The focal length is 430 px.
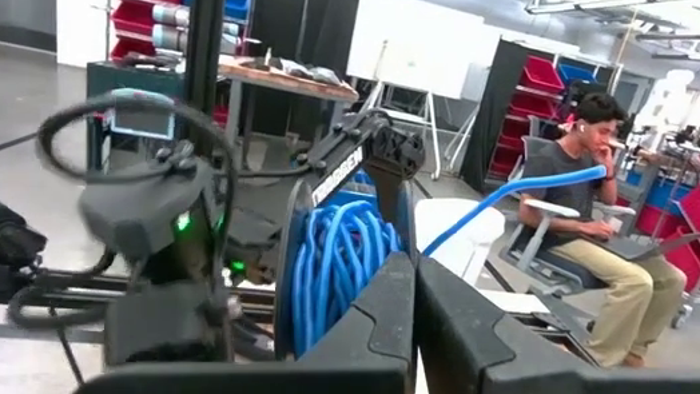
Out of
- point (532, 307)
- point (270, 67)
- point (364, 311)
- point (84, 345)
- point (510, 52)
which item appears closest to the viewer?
point (364, 311)

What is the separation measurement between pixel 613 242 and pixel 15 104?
4943mm

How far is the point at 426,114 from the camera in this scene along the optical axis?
506.2 cm

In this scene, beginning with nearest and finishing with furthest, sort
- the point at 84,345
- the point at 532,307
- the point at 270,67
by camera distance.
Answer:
1. the point at 532,307
2. the point at 84,345
3. the point at 270,67

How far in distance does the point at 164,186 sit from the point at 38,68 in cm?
653.3

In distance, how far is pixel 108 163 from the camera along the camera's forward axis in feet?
8.030

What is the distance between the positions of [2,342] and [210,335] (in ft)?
5.786

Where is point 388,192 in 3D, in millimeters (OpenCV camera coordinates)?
(49, -5, 548)

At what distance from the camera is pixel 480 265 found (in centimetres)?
209.8

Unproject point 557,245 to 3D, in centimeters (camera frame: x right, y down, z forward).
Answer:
(103.5, 23.9, 208.9)

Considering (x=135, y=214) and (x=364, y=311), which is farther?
(x=135, y=214)

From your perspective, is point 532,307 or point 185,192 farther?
point 532,307

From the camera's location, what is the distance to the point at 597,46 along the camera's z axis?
17.470 feet

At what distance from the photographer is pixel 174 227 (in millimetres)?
280

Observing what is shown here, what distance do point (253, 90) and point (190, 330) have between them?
272.2 cm

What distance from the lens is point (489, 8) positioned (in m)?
5.199

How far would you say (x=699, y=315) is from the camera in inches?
113.70

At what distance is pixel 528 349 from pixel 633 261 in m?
2.247

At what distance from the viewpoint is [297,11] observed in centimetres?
359.3

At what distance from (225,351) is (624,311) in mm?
2009

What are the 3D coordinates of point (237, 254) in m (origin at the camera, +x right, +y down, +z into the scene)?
(-0.091, 0.046, 0.354)

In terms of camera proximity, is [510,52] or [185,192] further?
[510,52]

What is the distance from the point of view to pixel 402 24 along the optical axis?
455.7 cm
